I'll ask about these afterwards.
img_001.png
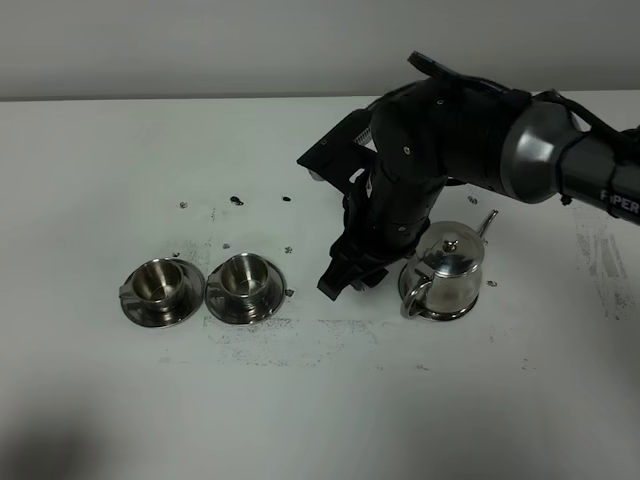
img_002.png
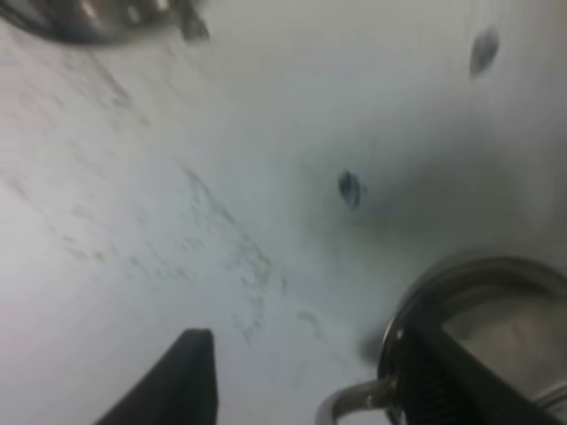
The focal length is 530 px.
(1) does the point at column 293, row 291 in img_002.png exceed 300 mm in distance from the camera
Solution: nope
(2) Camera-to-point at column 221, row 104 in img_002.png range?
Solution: about 204 mm
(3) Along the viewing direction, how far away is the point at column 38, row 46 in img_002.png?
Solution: about 198 mm
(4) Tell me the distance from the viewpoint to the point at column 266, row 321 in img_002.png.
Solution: about 223 mm
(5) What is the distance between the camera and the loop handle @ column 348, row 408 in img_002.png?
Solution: about 227 mm
